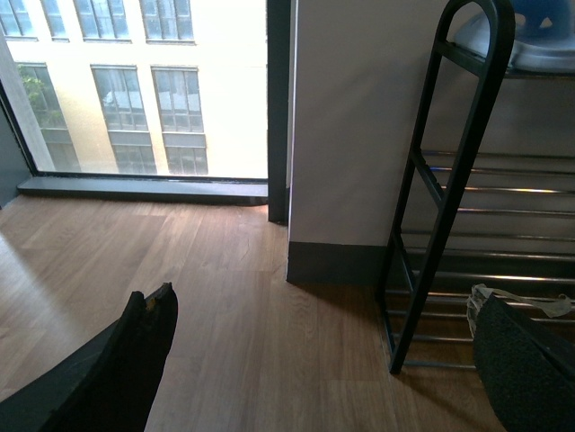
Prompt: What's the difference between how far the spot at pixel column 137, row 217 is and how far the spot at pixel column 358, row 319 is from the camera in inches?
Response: About 13.0 inches.

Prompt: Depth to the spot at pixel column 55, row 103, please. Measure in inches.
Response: Its depth is about 42.1 inches.

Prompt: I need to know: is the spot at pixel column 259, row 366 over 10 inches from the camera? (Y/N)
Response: Y.

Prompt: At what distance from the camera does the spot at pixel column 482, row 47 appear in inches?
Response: Depth: 14.6 inches.

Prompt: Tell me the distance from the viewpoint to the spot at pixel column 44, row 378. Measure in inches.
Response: Looks like 2.5 inches.

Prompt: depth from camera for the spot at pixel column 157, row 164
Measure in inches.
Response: The camera is 46.0 inches from the spot at pixel column 157, row 164.

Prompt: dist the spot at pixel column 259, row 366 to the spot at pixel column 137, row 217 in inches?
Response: The distance is about 24.8 inches.

